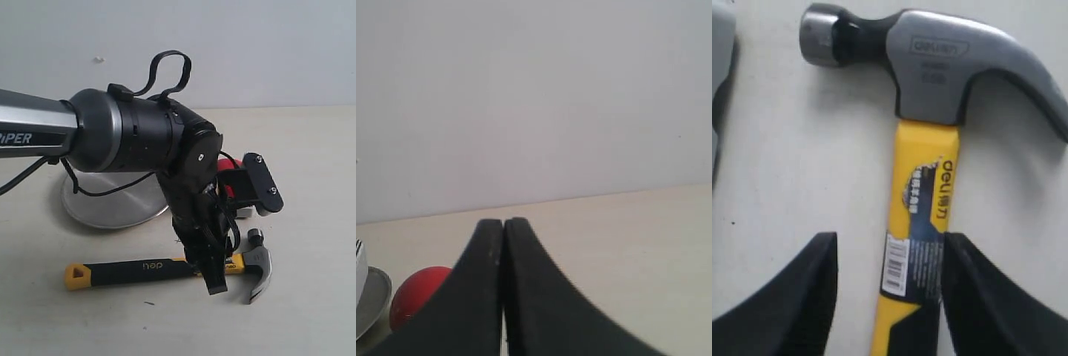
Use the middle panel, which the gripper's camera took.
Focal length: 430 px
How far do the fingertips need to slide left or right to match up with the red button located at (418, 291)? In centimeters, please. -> For the red button located at (418, 291): 7.8 cm left.
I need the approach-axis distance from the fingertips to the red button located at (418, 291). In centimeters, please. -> The red button located at (418, 291) is 24.5 cm ahead.
